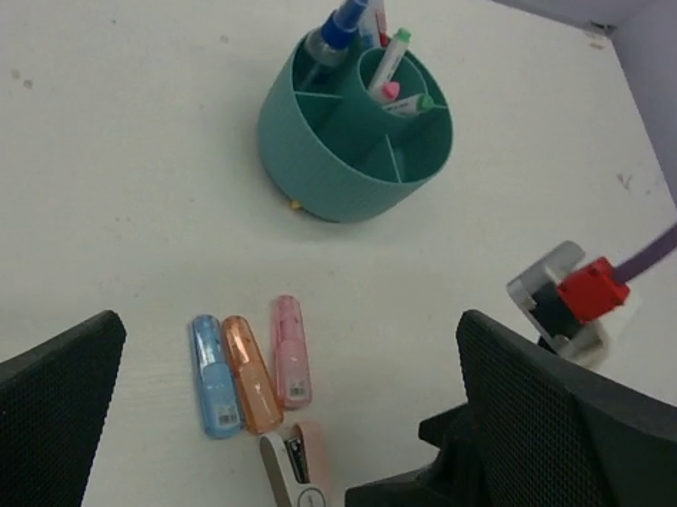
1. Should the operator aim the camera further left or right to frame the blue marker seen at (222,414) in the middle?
left
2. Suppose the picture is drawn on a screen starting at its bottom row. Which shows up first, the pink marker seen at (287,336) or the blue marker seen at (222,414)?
the blue marker
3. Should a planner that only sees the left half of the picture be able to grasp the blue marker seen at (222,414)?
yes
